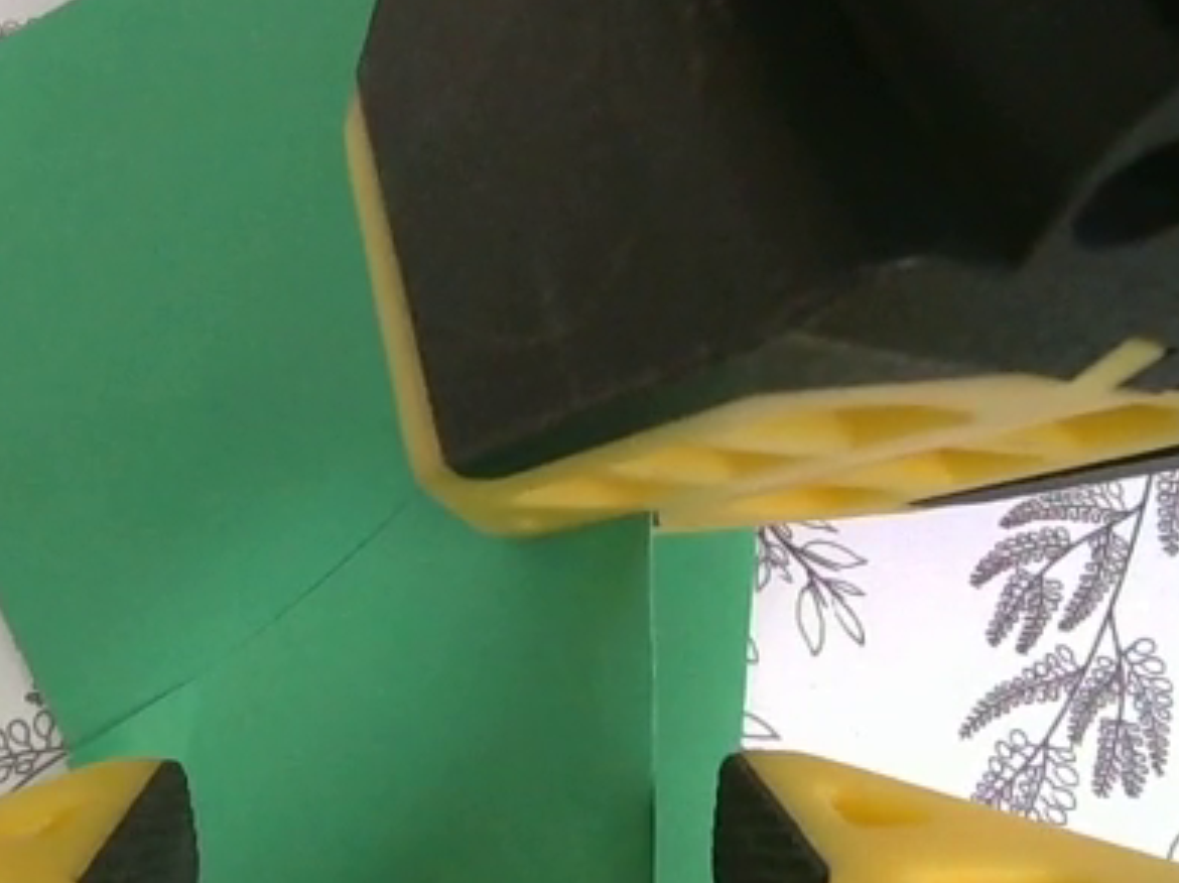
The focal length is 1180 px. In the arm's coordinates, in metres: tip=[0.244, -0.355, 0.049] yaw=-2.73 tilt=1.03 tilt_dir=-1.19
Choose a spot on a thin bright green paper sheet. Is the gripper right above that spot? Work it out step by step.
Thin bright green paper sheet: at (451, 736)
Spot straight below the gripper: (440, 879)
Offset right in the image ≈ 0.001 m
Offset up in the image ≈ 0.014 m
Image right, in the arm's axes = (cos(yaw), sin(yaw)) = (cos(-2.73), sin(-2.73)) = (-0.916, -0.400)
Image up, in the arm's axes = (-sin(yaw), cos(yaw)) = (0.400, -0.916)
Move = offset right · image right + offset up · image up = 0.001 · (-0.916, -0.400) + 0.014 · (0.400, -0.916) = (0.005, -0.013) m
Goal = tip + move = (0.244, -0.355) + (0.005, -0.013) = (0.249, -0.368) m
Length of the move = √(0.005² + (-0.013)²) = 0.014 m
Lined up (within 0.02 m)? 0.014 < 0.02, so yes
